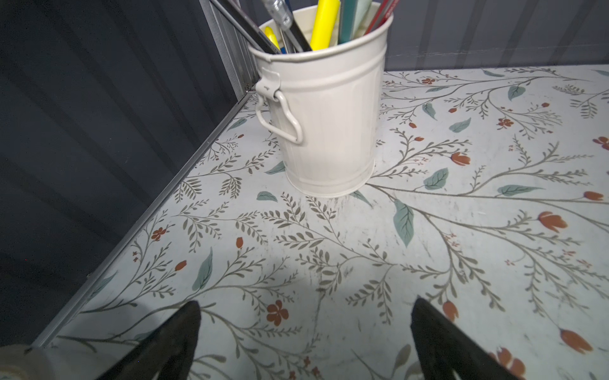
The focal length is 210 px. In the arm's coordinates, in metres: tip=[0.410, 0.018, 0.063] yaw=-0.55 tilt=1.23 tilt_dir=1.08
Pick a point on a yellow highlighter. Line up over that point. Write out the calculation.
Yellow highlighter: at (322, 20)
Going straight down, the gripper lands at: (315, 335)
Error right in the image ≈ 0.023 m
Error up in the image ≈ 0.161 m
Image right, in the arm's axes = (cos(yaw), sin(yaw)) = (cos(-0.55), sin(-0.55)) = (0.853, -0.523)
Image up, in the arm's axes = (-sin(yaw), cos(yaw)) = (0.523, 0.853)
Move = error right * image right + error up * image up = 0.023 * (0.853, -0.523) + 0.161 * (0.523, 0.853) = (0.104, 0.125) m
Goal = tip + move = (0.410, 0.018) + (0.104, 0.125) = (0.514, 0.143) m
Length of the move = sqrt(0.104^2 + 0.125^2) = 0.163 m
Lined up before moving (within 0.02 m)? 0.163 >= 0.02, so no
